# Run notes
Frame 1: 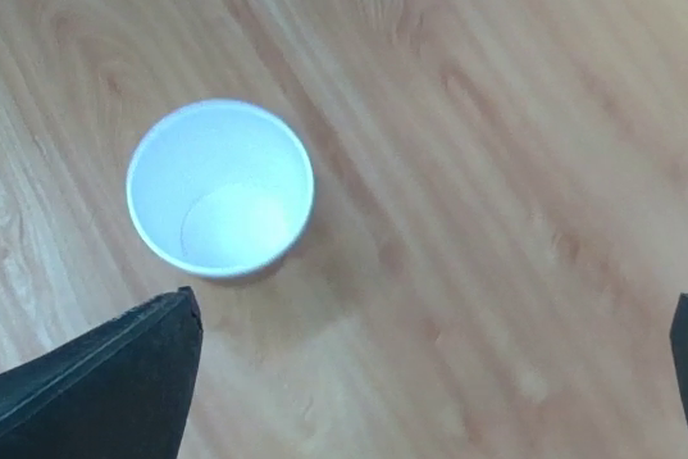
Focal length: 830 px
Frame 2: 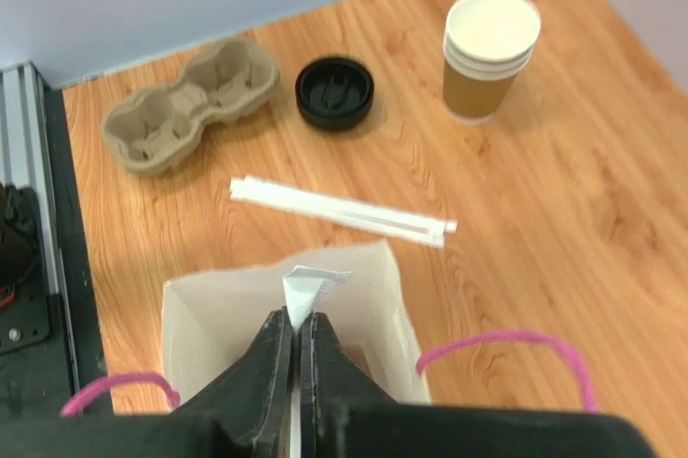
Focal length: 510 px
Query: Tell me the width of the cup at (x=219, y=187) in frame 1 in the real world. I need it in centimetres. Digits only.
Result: 8.8
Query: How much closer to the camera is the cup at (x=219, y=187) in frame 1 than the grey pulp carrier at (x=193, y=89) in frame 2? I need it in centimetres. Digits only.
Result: 16.4
